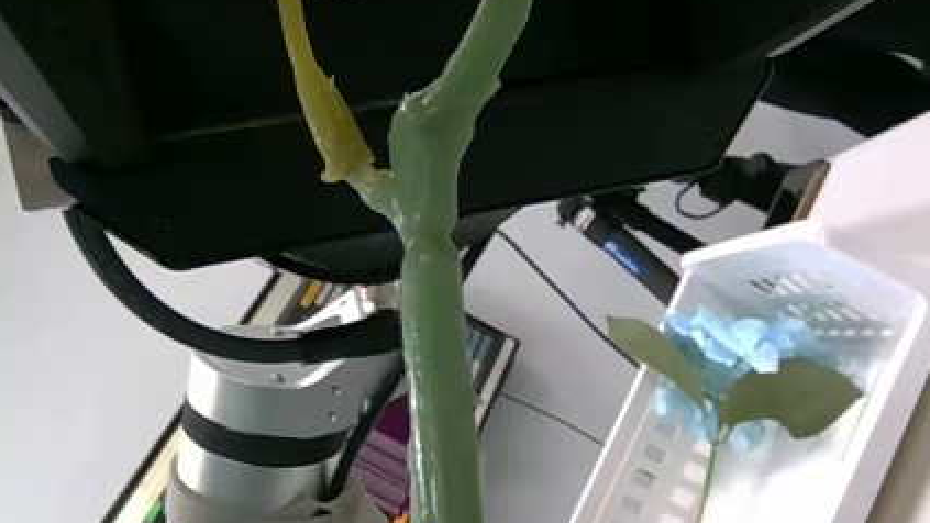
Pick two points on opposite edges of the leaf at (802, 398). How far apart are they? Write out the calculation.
Real size ≈ 8.5 cm
Endpoints: (732, 387), (849, 406)
Size in pixels = √((849 − 732)² + (406 − 387)²) = 119 px
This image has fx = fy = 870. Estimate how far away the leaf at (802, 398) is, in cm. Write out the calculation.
Distance = focal length × real size ÷ size in pixels = 870 × 8.5 ÷ 119 = 62.1 cm
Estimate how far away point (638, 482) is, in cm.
78.0
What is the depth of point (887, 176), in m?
0.78
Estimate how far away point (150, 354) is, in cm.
221.2
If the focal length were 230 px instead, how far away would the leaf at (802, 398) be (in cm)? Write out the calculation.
Distance = focal length × real size ÷ size in pixels = 230 × 8.5 ÷ 119 = 16.4 cm
